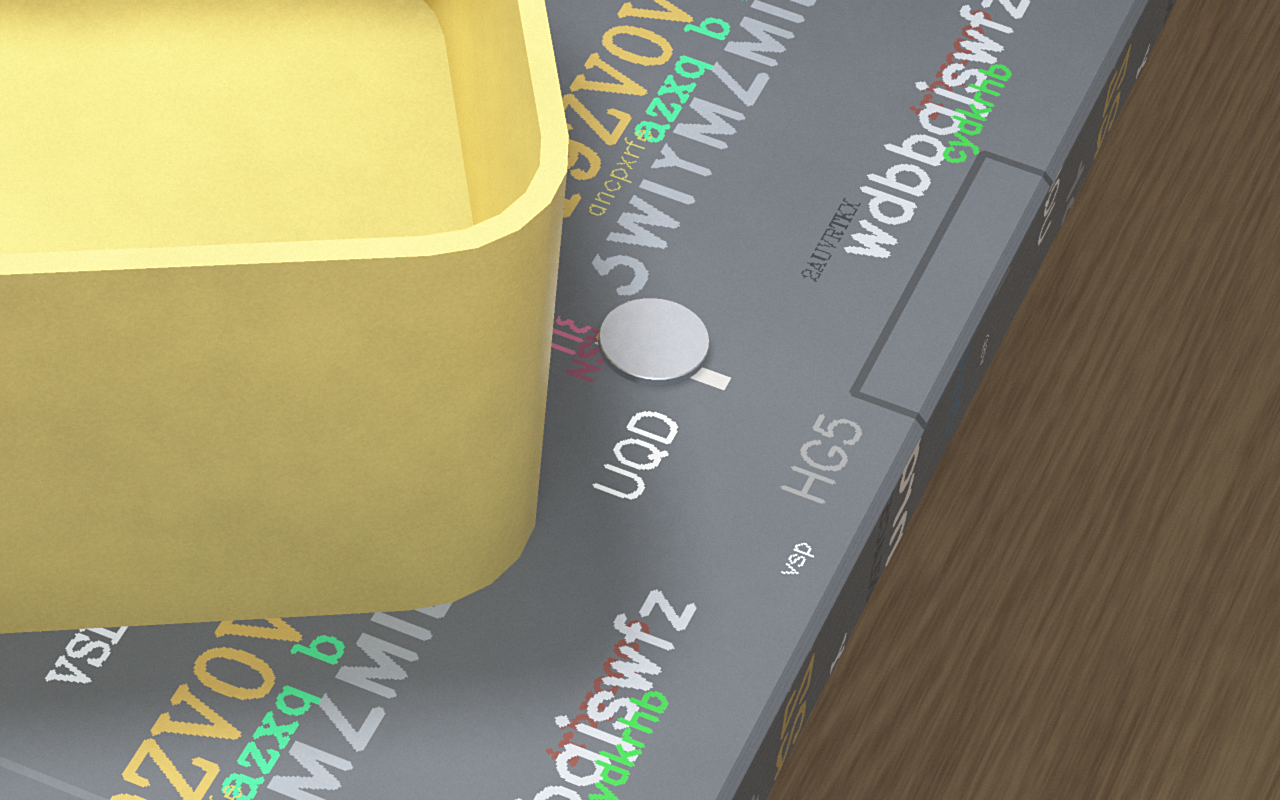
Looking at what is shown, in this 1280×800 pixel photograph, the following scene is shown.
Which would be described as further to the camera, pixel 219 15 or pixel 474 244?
pixel 219 15

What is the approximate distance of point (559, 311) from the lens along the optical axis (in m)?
0.761

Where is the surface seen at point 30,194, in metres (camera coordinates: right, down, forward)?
(-0.109, -0.037, 0.767)

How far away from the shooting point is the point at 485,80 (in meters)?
0.741

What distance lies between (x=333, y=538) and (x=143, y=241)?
91 mm

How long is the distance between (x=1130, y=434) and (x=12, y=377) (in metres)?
0.990

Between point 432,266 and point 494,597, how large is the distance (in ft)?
0.272

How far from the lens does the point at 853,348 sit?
761 millimetres

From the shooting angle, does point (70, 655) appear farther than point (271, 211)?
No

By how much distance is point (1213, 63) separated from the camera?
1.750m

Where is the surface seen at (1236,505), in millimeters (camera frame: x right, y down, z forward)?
(220, 39, 1587)

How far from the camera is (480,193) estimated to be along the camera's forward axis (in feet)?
2.482

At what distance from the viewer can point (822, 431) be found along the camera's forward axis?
74.7 cm

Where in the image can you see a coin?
(654, 342)

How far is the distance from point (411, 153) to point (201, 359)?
0.129 metres

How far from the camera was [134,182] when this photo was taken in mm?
771

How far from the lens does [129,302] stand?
64.9 cm

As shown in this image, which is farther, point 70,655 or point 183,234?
point 183,234
